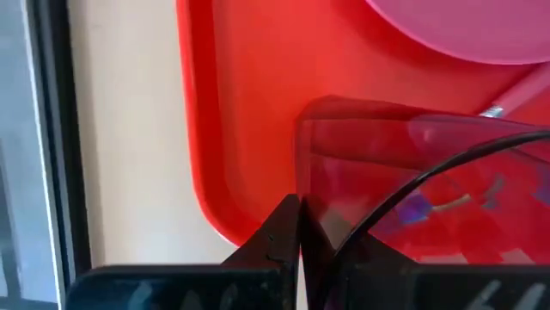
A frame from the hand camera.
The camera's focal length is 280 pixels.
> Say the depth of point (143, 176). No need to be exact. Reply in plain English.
Close to 26 centimetres.
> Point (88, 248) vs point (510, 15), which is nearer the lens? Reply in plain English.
Point (510, 15), I think.
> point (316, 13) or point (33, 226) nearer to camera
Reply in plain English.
I'd say point (316, 13).
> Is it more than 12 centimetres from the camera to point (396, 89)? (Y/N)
Y
